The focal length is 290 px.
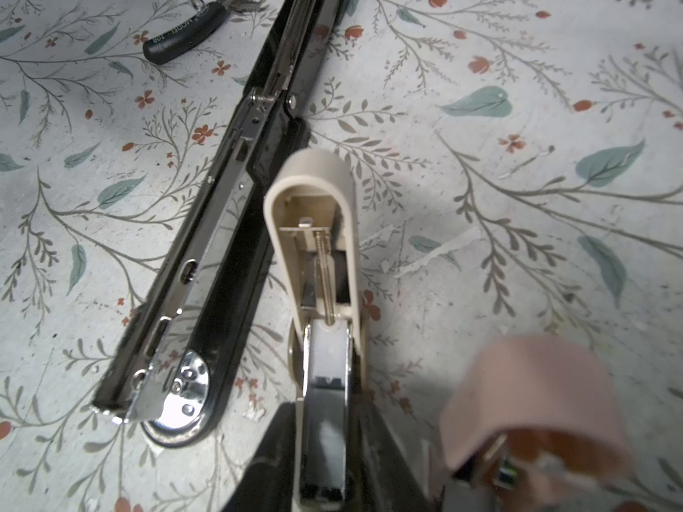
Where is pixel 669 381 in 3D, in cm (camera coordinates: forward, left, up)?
(10.7, -11.2, -4.0)

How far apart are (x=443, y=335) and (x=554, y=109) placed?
0.385 ft

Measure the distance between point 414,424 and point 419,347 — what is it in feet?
0.085

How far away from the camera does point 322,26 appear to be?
6.34 inches

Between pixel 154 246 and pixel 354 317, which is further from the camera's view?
pixel 154 246

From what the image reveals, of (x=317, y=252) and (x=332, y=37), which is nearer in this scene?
(x=317, y=252)

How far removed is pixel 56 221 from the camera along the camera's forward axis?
0.540 feet

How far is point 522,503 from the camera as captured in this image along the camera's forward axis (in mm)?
74

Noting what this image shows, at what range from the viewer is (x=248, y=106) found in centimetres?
13.7

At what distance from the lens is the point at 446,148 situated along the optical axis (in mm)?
147

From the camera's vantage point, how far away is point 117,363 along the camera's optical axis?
0.093 meters

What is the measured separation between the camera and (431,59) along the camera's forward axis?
0.166 metres

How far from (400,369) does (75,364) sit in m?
0.151

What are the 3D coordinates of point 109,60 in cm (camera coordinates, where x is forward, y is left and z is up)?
(20.7, 17.2, 13.5)

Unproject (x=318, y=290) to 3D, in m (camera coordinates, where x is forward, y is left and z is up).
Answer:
(0.095, 0.008, -0.010)

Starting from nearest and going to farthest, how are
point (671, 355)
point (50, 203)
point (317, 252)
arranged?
point (317, 252), point (671, 355), point (50, 203)

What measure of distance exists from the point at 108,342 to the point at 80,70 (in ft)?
0.663

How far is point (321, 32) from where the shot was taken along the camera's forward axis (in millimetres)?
161

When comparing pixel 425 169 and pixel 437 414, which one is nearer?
pixel 437 414

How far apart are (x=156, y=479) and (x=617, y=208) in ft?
0.705

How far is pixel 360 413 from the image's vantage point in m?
0.093

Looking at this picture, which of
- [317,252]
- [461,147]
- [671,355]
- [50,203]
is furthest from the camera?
[50,203]

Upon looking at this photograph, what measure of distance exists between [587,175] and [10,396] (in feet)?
0.929
